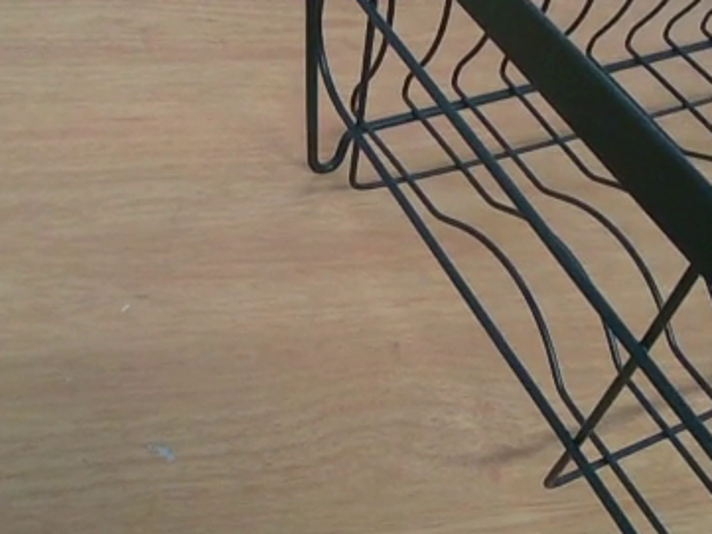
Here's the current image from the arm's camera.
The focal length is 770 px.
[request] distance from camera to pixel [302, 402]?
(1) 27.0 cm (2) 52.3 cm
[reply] (1)
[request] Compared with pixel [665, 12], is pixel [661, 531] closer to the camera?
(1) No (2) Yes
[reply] (2)
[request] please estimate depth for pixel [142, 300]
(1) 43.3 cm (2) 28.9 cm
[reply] (2)
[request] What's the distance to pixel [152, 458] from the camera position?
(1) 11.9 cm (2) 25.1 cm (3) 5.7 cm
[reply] (2)
